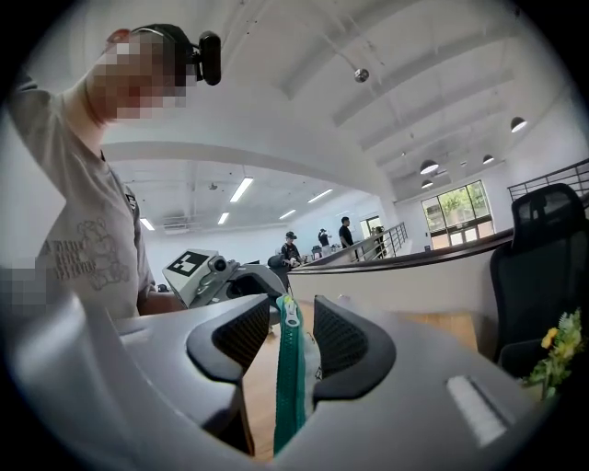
Out of the surface at x=360, y=114 and the surface at x=295, y=188, closest to the camera is the surface at x=360, y=114.
The estimated depth of the surface at x=224, y=171 from the camera is 3.55 meters.
Of the surface at x=340, y=252 and the surface at x=354, y=290, the camera is farther from the surface at x=340, y=252.
